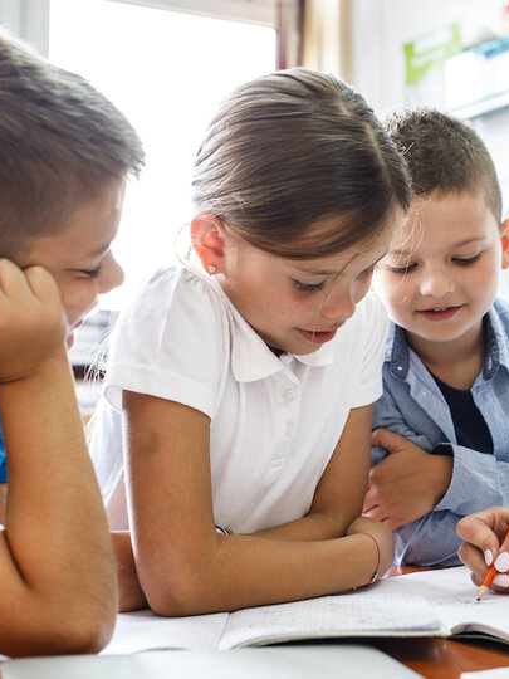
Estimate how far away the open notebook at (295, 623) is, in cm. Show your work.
Endpoints: (113, 634), (436, 610)
Physical span ≈ 26.8 cm
Span in the image = √((436 − 113)² + (634 − 610)²) = 324 px
Focal length ≈ 920 px
Depth = focal length × physical span / span in the image = 920 × 26.8 / 324 = 76.1 cm
